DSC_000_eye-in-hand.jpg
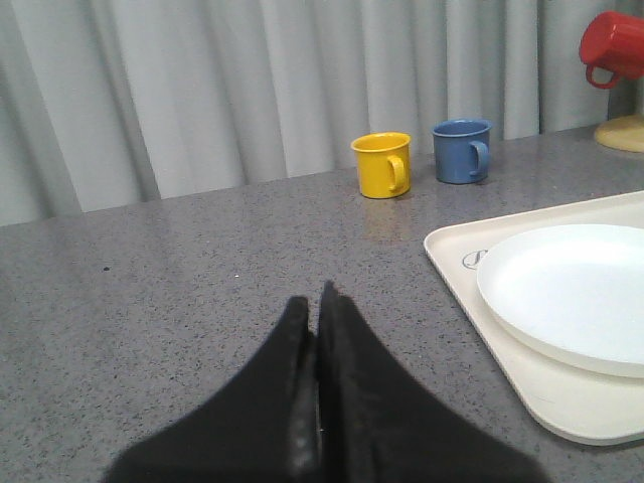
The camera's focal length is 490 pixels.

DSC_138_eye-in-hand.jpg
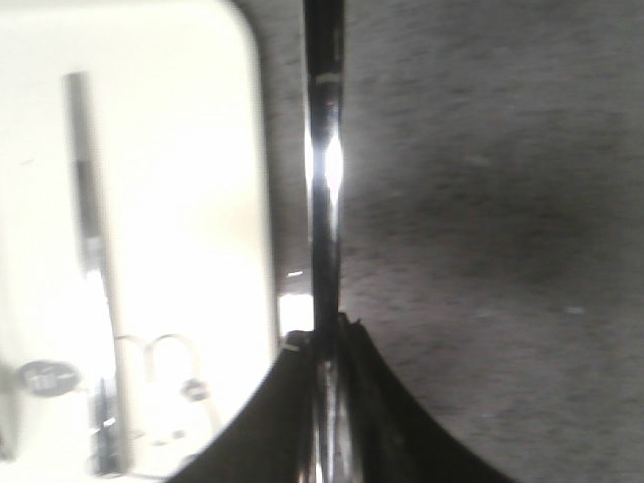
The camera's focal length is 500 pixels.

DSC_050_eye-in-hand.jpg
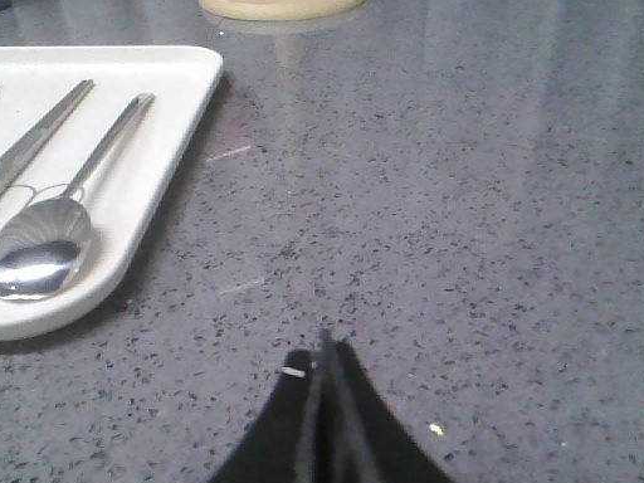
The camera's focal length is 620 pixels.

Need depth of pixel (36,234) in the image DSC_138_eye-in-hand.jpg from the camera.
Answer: 0.237 meters
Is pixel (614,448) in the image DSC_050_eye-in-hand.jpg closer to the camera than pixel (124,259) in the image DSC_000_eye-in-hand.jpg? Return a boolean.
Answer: true
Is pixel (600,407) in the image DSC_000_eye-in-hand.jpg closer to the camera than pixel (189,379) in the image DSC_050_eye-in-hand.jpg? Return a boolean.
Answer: false
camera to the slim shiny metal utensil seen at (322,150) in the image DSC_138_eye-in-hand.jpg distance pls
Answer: 0.083 meters
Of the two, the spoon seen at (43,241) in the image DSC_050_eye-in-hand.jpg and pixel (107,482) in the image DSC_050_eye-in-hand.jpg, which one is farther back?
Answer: the spoon seen at (43,241) in the image DSC_050_eye-in-hand.jpg
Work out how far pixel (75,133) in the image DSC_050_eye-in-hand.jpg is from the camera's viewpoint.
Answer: 0.329 meters
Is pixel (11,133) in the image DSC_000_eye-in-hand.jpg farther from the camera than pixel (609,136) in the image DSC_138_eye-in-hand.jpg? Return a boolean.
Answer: true
